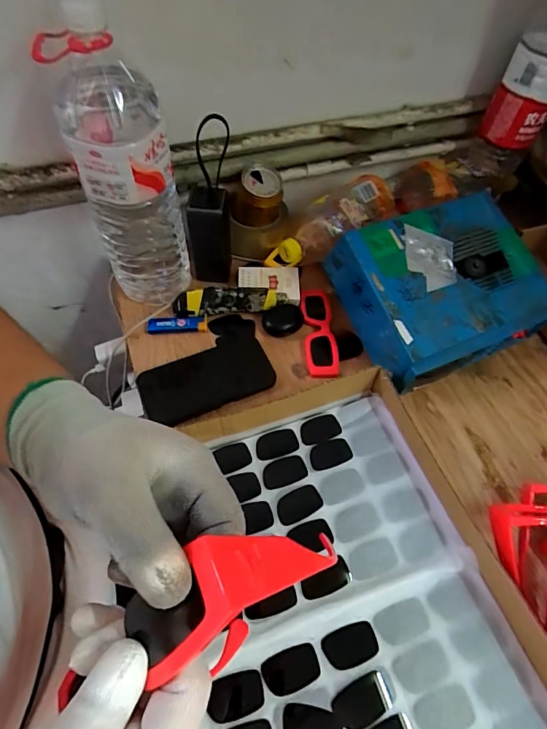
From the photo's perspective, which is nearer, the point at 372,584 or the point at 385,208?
the point at 372,584

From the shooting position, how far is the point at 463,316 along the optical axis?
49.0cm

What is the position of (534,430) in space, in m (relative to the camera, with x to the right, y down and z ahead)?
(0.331, 0.084, 0.523)

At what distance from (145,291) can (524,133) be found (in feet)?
2.060

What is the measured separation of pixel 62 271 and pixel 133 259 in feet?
0.701

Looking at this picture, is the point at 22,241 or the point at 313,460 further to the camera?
the point at 22,241

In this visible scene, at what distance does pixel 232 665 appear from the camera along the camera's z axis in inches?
14.35

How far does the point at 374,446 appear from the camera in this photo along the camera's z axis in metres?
0.484

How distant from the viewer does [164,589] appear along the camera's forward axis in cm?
17.9

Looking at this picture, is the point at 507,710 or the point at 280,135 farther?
the point at 280,135

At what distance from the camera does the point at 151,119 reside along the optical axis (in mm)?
430

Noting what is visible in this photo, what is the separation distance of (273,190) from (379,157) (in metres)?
0.236

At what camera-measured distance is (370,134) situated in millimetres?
646

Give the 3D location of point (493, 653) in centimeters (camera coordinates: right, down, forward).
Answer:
(19.9, 26.2, 37.5)

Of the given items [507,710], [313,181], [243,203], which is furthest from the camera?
[313,181]

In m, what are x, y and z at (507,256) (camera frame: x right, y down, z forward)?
(0.306, -0.140, 0.537)

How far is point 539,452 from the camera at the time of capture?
504mm

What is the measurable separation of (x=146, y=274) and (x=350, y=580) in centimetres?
44.0

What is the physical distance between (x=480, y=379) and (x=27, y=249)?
68.5 cm

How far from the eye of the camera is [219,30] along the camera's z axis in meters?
0.374

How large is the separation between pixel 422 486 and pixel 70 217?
586 mm

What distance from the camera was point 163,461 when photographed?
0.696 feet

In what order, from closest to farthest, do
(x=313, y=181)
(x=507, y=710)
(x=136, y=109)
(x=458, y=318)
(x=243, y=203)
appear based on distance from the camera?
(x=507, y=710) → (x=136, y=109) → (x=458, y=318) → (x=243, y=203) → (x=313, y=181)
